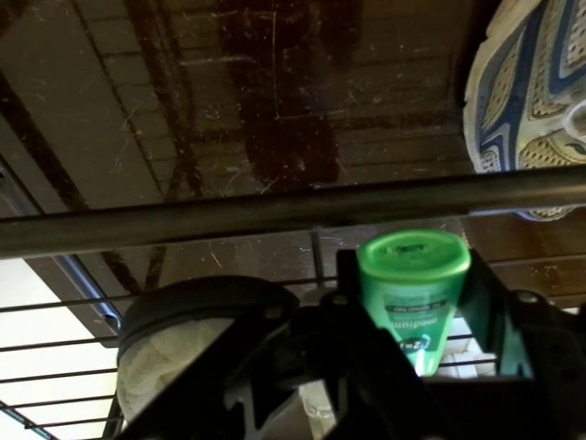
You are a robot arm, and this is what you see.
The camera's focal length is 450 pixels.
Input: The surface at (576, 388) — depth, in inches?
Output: 3.1
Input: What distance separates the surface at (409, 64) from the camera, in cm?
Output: 27.2
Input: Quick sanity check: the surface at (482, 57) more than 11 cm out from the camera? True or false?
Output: true
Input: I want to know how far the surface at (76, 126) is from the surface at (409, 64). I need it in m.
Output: 0.218
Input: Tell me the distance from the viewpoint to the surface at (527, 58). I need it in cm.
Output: 22.1
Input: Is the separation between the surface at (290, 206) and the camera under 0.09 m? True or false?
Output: false
